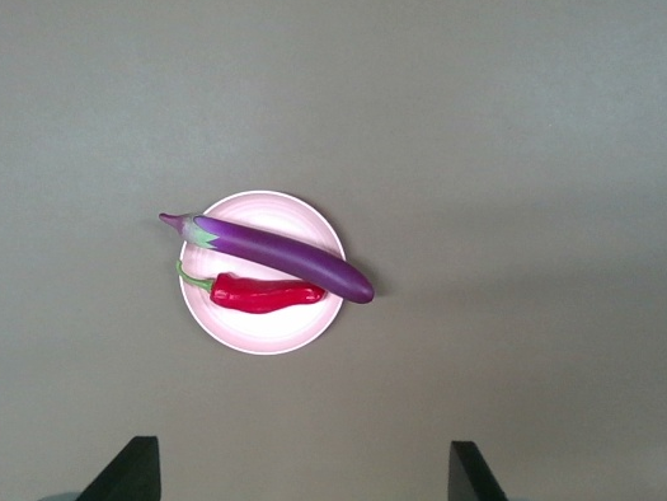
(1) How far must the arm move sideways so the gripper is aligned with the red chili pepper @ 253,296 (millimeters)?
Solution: left by 86 millimeters
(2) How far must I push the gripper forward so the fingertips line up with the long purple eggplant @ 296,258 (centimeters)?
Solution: 38.4 centimeters
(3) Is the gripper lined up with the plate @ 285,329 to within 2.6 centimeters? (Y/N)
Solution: N
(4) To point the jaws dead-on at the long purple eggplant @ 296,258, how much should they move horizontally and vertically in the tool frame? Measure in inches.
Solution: left by 1.3 inches, then up by 2.2 inches
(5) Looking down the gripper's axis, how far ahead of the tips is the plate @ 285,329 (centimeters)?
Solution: 44.5 centimeters
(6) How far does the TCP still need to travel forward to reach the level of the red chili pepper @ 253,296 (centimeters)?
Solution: 41.3 centimeters
